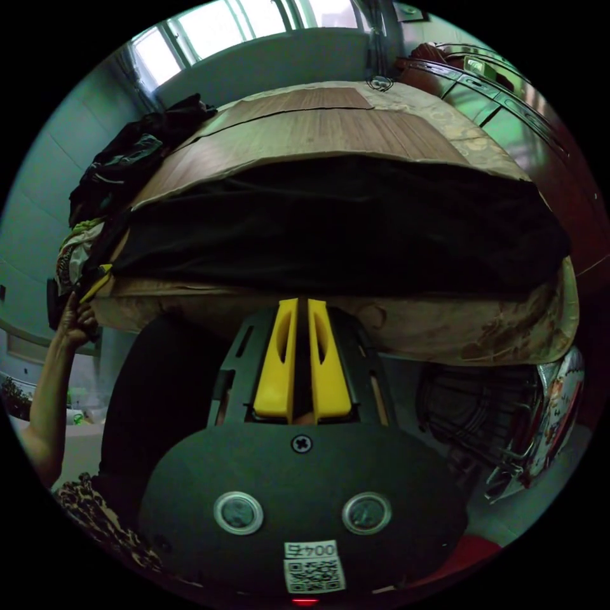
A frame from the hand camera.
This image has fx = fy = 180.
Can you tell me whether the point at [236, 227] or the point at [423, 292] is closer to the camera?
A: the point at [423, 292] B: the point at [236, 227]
A: the point at [423, 292]
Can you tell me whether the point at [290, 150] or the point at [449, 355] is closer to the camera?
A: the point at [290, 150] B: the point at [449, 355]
B: the point at [449, 355]
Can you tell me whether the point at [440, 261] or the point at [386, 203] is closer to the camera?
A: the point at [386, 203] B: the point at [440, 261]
B: the point at [440, 261]
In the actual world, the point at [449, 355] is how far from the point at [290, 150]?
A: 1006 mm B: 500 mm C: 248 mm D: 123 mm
B: 500 mm
